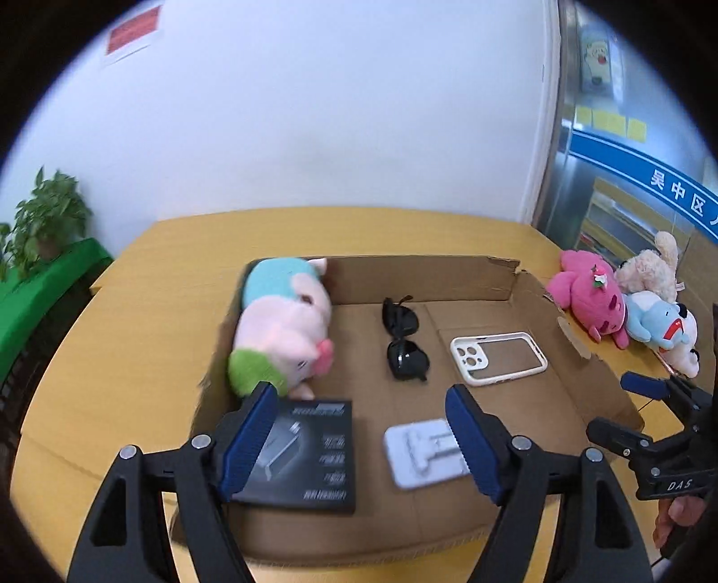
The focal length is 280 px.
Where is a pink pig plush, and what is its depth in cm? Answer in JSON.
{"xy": [287, 332], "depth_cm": 23.4}
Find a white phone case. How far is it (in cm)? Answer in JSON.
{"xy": [498, 357], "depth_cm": 34.5}
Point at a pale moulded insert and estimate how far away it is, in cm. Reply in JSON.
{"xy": [426, 453], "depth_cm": 21.6}
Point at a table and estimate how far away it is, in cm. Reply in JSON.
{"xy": [135, 341], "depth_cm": 31.7}
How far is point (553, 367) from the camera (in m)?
0.33
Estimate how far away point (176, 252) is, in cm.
53.7
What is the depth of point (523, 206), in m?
0.85
